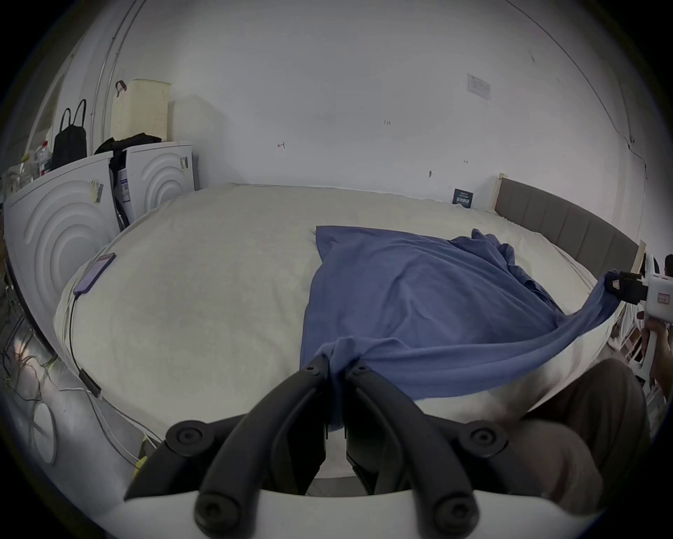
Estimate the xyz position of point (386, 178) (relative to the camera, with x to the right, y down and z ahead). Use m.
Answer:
(0.318, -0.594, 1.179)

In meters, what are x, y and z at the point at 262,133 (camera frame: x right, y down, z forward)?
(-0.471, -0.856, 1.005)

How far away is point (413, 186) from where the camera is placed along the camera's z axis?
1.202 m

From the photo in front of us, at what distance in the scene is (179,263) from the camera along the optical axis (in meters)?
0.315

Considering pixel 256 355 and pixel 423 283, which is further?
pixel 423 283

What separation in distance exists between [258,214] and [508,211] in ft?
4.952

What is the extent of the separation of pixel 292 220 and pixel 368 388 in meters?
0.504

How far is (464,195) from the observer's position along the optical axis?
1217mm

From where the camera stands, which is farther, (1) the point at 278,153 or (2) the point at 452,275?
(1) the point at 278,153

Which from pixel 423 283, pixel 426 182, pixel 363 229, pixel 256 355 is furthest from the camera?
pixel 426 182

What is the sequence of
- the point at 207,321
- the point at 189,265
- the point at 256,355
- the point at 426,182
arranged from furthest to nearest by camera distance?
the point at 426,182 → the point at 189,265 → the point at 207,321 → the point at 256,355

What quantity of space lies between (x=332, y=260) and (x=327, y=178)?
1035 millimetres

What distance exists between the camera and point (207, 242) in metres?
0.391

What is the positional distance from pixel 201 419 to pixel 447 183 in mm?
1582

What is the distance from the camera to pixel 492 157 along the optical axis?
1.040 meters

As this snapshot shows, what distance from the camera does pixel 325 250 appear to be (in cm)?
37.6

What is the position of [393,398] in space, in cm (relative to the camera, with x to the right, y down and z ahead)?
(2.2, 4.9, 6.4)

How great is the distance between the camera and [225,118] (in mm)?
919

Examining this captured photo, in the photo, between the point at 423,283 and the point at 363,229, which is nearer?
the point at 423,283

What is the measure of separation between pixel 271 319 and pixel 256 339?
0.034m

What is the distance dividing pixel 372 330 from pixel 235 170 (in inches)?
54.01

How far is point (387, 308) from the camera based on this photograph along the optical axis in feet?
0.771

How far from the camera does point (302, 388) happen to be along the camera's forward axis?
0.243 feet
